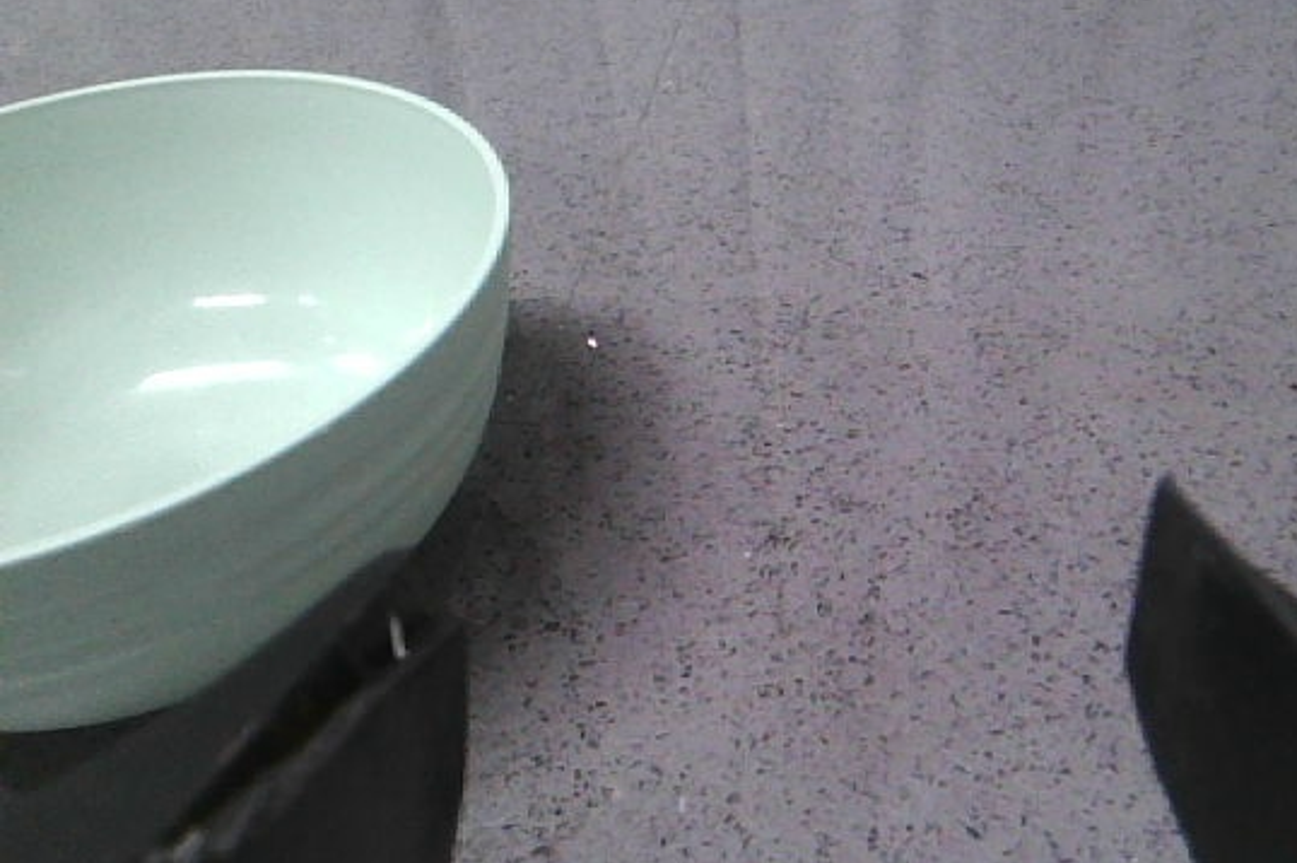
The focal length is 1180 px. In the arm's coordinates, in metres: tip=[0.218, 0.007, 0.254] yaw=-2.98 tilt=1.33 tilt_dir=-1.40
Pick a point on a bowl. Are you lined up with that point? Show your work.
Bowl: pixel (215, 353)
Spot straight below the gripper: below the image
Offset right in the image ≈ -0.179 m
Offset up in the image ≈ 0.217 m
Image right, in the arm's axes = (cos(yaw), sin(yaw)) = (cos(-2.98), sin(-2.98)) = (-0.987, -0.161)
Image up, in the arm's axes = (-sin(yaw), cos(yaw)) = (0.161, -0.987)
Move = offset right × image right + offset up × image up = -0.179 × (-0.987, -0.161) + 0.217 × (0.161, -0.987) = (0.212, -0.185) m
Target = tip + move = (0.218, 0.007) + (0.212, -0.185) = (0.430, -0.178) m
Length of the move = √(0.212² + (-0.185)²) = 0.281 m
Lined up (within 0.02 m)? 0.281 ≥ 0.02, so no
